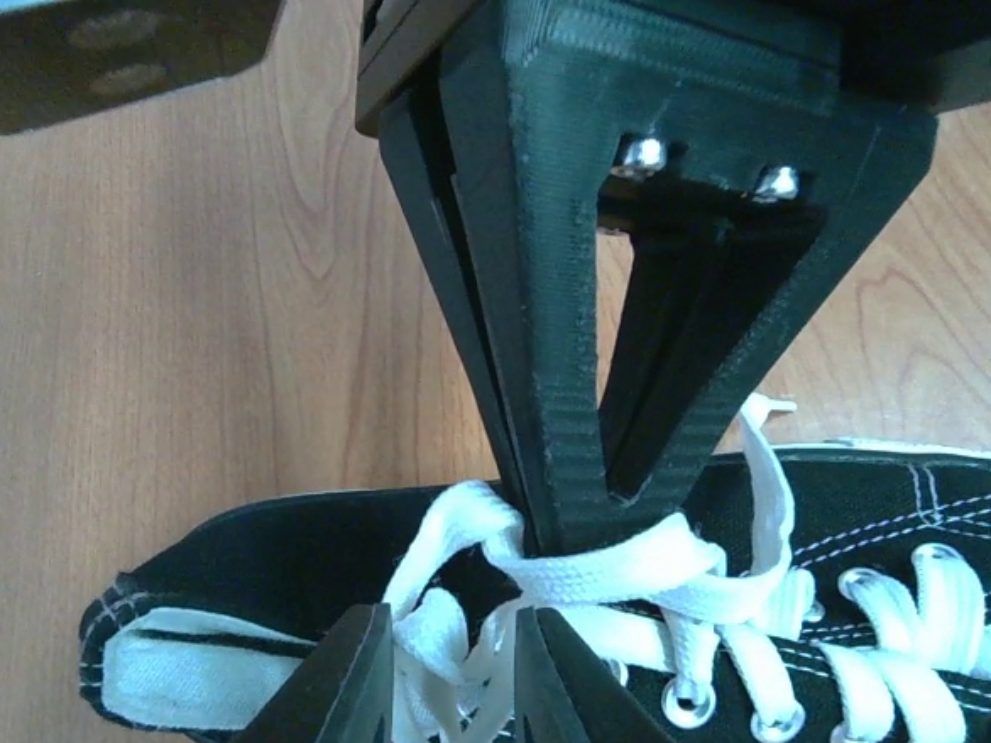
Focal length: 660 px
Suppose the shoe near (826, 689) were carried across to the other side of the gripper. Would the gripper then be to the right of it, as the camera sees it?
yes
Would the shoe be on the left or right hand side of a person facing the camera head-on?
left
